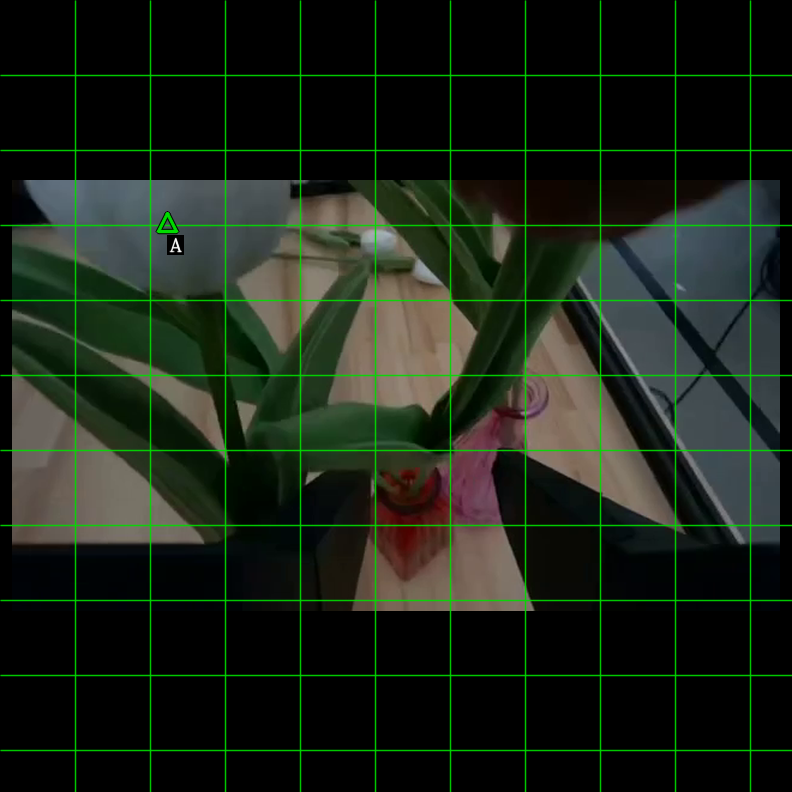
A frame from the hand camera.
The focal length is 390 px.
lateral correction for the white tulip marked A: left
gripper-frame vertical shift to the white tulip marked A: 5.9cm up
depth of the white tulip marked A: 5.1cm
